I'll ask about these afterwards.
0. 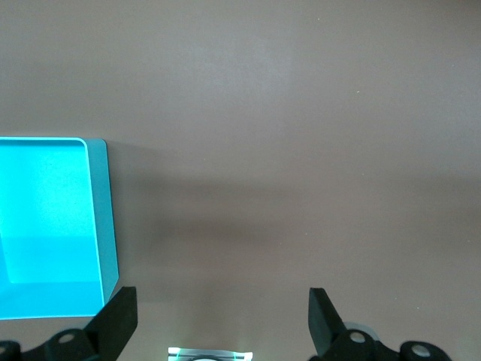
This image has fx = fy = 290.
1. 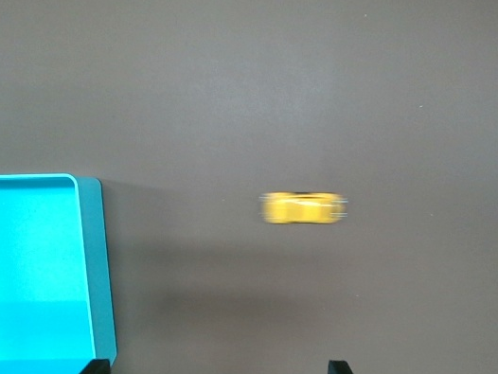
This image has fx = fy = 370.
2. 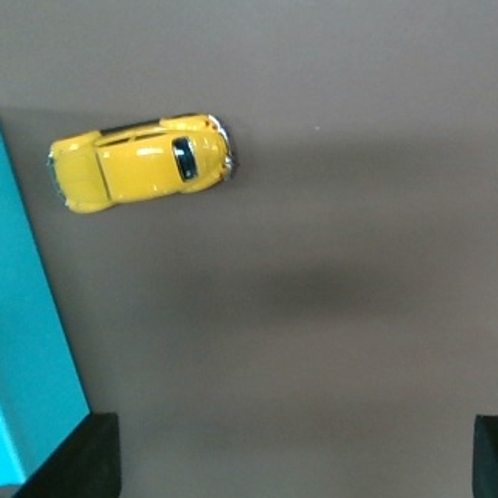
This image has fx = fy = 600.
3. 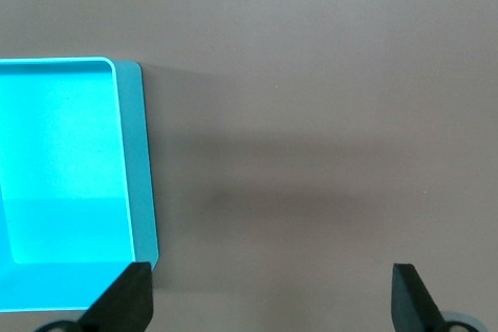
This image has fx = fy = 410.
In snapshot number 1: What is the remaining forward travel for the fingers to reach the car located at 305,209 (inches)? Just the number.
15.9
